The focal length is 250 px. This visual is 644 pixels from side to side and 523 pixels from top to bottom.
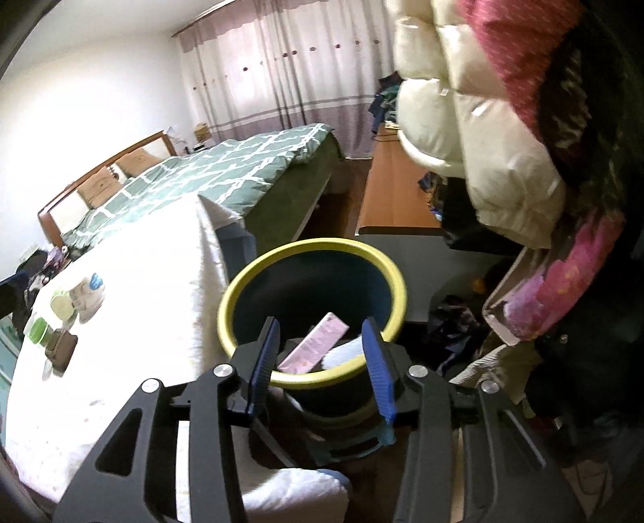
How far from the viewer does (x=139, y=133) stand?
6.757ft

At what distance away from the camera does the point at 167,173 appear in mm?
1962

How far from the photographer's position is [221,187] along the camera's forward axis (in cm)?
104.7

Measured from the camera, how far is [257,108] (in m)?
2.60

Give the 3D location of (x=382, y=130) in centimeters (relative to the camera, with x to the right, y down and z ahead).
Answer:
(43.4, -91.8, 149.8)

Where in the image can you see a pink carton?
(314,348)

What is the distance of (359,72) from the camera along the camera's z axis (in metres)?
2.09

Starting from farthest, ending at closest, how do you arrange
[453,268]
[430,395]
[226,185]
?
[226,185]
[453,268]
[430,395]

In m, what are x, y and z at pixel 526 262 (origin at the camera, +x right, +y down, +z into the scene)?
(0.231, -0.001, 0.204)

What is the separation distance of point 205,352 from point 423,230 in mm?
543

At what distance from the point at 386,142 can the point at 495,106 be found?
1.25 m

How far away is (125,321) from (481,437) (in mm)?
359

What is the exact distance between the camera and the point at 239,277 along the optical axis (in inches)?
13.61

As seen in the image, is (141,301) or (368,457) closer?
(141,301)

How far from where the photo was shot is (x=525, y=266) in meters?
0.21

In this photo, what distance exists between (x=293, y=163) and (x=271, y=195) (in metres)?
0.30

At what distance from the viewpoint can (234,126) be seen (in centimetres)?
279.3

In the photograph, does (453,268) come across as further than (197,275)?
Yes
